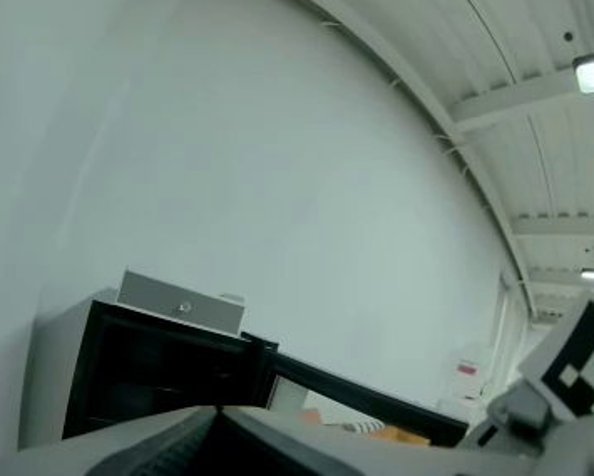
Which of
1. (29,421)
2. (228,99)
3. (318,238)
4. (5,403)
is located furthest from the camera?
(318,238)

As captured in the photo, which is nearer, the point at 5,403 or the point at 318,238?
the point at 5,403

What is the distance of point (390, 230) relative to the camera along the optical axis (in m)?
1.422

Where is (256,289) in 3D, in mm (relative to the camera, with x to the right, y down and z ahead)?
(-137, 180, 880)

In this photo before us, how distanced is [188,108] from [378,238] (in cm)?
105.5

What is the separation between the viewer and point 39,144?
0.451 meters

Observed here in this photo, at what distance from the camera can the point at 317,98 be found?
118.3 cm

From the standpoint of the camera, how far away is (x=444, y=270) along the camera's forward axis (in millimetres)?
1868

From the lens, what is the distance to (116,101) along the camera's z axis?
0.613 meters

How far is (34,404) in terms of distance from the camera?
0.364 meters

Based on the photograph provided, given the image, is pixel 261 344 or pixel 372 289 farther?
pixel 372 289

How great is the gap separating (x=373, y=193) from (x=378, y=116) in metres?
0.503

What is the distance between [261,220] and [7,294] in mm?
842

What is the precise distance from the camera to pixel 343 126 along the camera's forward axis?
127.1 cm

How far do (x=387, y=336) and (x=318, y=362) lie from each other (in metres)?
0.516

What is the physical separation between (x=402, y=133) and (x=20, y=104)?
6.170ft

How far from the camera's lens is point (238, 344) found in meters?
0.482

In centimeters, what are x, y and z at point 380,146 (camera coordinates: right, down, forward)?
(47.6, -50.5, 144.9)

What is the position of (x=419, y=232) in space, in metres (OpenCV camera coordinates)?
(0.767, -0.049, 1.629)

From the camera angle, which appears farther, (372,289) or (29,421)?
(372,289)

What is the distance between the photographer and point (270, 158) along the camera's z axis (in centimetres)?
97.2

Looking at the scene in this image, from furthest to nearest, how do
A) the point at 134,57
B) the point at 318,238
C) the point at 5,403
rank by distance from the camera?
1. the point at 318,238
2. the point at 134,57
3. the point at 5,403

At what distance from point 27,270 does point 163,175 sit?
493 millimetres
